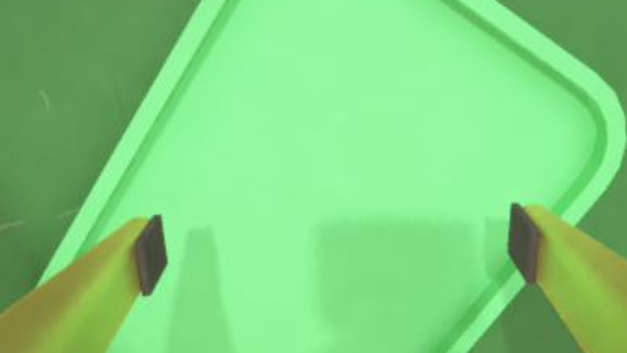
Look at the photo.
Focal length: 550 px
### Depth to the tray at column 333, row 183, please. Report lengths in centimetres.
About 17.5 cm

### Let me know whether the spot at pixel column 370, row 179 is farther from the camera than 10 cm.
Yes

### What's the camera depth reading for the spot at pixel column 127, row 8? Report lengths in centimetres.
About 16.1 cm

### What's the distance from my viewpoint to the spot at pixel column 432, row 134? Report lengths in centimetres.
About 16.8 cm

### Ranking the spot at pixel column 284, row 241 and the spot at pixel column 484, row 0 by distance from the camera, which comes out farther?
The spot at pixel column 284, row 241

